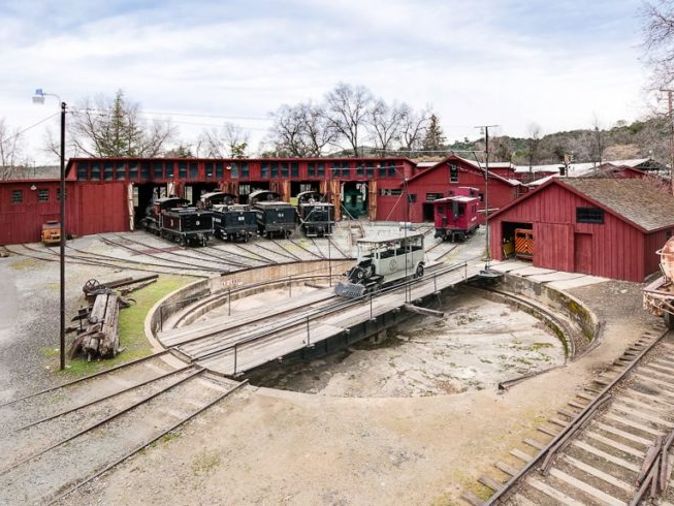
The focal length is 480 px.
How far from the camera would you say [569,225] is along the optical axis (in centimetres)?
2343

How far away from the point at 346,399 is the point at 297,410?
126 cm

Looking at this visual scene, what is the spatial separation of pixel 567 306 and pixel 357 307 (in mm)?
8467

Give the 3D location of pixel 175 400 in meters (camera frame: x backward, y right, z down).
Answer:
(-11.15, -3.76, 3.43)

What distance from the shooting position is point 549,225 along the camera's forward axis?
957 inches

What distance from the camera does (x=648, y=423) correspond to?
9631 millimetres

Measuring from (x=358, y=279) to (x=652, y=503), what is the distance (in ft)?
47.0

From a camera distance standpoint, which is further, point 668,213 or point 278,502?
point 668,213

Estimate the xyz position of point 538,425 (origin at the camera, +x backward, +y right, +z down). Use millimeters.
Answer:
(-9671, 4062, 3490)

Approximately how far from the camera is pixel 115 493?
7.80 meters

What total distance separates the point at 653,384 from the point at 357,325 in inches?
359

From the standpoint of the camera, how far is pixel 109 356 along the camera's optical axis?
1342 centimetres

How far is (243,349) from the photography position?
15.0m

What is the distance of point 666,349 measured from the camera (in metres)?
13.6

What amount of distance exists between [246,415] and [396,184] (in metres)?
36.0

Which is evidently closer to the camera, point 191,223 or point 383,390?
point 383,390

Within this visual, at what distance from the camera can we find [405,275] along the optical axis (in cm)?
2250

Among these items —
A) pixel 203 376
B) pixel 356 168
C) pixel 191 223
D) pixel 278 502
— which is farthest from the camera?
pixel 356 168

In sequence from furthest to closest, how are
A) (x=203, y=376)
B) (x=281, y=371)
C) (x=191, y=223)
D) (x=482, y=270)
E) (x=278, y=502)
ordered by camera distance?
(x=191, y=223)
(x=482, y=270)
(x=281, y=371)
(x=203, y=376)
(x=278, y=502)

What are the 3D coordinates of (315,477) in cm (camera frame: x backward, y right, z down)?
(-813, -37, 382)

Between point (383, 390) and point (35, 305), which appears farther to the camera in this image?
point (35, 305)

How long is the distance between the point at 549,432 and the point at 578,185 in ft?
57.0

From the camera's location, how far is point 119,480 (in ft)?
26.7
